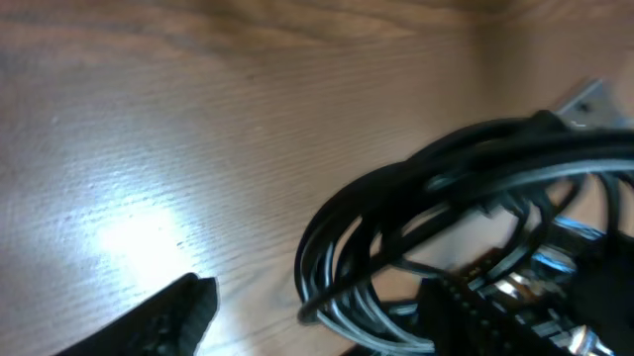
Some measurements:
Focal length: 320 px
Query: How much distance lies between the surface at [344, 19] and the surface at [501, 105], point to point? Use a full sentence.
Result: The surface at [344, 19] and the surface at [501, 105] are 287 mm apart.
Query: Work out how much farther the surface at [488, 252] lies from the camera than the surface at [552, 33] does. Use a full sentence.
Result: The additional distance from the camera to the surface at [488, 252], beyond the surface at [552, 33], is 172 mm.
Query: What's the range from the camera to the surface at [105, 90]? Use a full sentence.
Result: In camera coordinates, the surface at [105, 90] has a depth of 169 mm.
Query: How far is the surface at [63, 260] from where the picture was taken? Use a full sentence.
Result: The z-distance from the camera to the surface at [63, 260] is 187 mm.
Query: How far away does the surface at [344, 19] sit from the point where this was shot? Use a full sentence.
Result: The camera sees the surface at [344, 19] at a depth of 236 mm.
